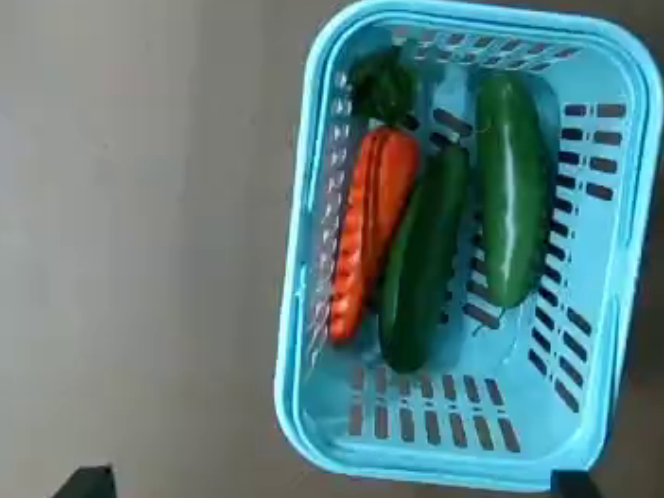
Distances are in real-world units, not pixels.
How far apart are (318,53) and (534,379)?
0.930ft

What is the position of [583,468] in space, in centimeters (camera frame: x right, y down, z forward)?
(14.6, 12.7, 42.0)

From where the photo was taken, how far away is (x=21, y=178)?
0.57 meters

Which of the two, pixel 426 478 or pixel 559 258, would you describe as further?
pixel 559 258

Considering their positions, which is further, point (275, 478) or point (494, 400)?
point (275, 478)

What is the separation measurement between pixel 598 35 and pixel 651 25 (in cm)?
17.3

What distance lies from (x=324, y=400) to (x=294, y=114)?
211 mm

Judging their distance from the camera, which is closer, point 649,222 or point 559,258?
point 559,258

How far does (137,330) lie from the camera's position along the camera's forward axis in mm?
589

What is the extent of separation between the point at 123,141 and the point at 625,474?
480 mm

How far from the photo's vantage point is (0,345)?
0.60m

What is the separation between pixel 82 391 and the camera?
1.972 feet

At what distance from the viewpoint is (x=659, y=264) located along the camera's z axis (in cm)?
55.7

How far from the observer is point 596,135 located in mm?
458

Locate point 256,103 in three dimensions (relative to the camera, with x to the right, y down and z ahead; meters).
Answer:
(-0.056, -0.110, 0.550)

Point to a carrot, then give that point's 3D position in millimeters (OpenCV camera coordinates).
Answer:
[371, 230], at (29, -14, 527)

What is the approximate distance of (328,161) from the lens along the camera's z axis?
0.44m

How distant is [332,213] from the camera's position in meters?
0.50
